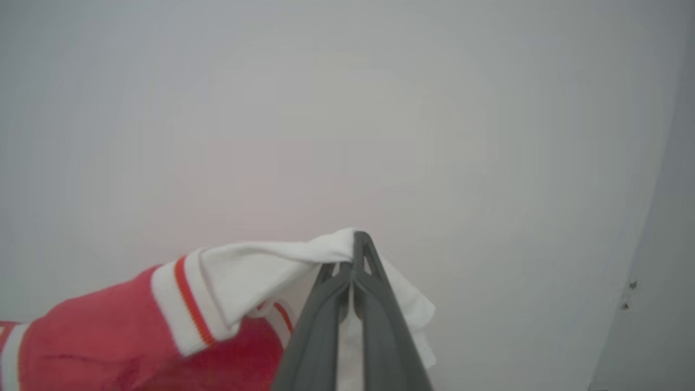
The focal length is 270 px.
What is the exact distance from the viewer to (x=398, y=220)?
0.305 metres

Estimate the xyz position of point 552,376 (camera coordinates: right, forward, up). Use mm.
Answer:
(280, 351, -245)

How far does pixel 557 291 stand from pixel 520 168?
0.168 m

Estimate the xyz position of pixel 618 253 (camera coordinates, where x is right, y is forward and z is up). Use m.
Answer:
(0.325, 0.308, -0.069)

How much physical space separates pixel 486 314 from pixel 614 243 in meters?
0.171

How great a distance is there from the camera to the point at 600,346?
342 mm

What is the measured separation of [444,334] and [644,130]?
0.320 m

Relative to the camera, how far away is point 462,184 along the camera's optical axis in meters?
0.291

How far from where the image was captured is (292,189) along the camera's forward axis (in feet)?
0.970

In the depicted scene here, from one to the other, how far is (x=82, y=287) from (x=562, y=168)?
1.965 ft

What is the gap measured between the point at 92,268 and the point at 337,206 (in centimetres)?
32.0

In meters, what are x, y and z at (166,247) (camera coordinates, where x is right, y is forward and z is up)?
(-0.215, 0.319, -0.062)

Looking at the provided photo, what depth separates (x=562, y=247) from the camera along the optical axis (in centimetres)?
30.7

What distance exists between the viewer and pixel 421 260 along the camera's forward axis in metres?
0.318

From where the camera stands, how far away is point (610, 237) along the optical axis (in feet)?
0.993

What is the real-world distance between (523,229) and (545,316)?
0.127m

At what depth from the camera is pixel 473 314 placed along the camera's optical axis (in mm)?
334

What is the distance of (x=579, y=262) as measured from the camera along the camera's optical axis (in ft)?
1.023
